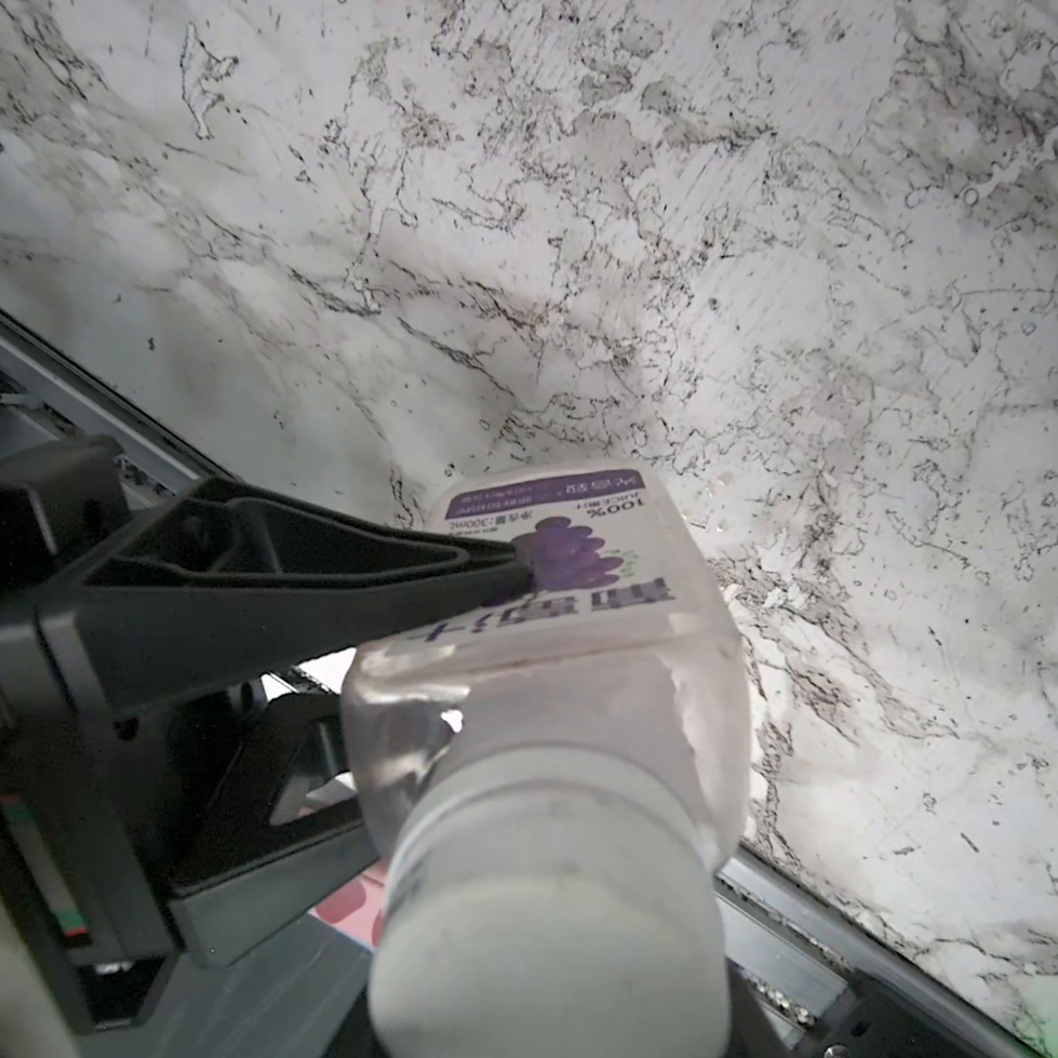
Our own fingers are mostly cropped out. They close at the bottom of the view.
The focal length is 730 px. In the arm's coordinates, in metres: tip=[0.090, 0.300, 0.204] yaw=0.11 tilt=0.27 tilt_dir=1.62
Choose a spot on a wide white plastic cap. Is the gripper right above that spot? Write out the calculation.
Wide white plastic cap: at (548, 969)
Where the gripper would land: (573, 1020)
Gap right in the picture ≈ -0.003 m
Gap up in the picture ≈ 0.020 m
Picture right, in the arm's axes = (cos(yaw), sin(yaw)) = (cos(0.11), sin(0.11)) = (0.994, 0.110)
Picture up, in the arm's axes = (-sin(yaw), cos(yaw)) = (-0.110, 0.994)
Move = gap right × picture right + gap up × picture up = -0.003 × (0.994, 0.110) + 0.020 × (-0.110, 0.994) = (-0.005, 0.020) m
New position = tip + move = (0.090, 0.300) + (-0.005, 0.020) = (0.085, 0.320) m
Distance to move = √((-0.005)² + 0.020²) = 0.021 m
Lined up (within 0.02 m)? 0.021 ≥ 0.02, so no
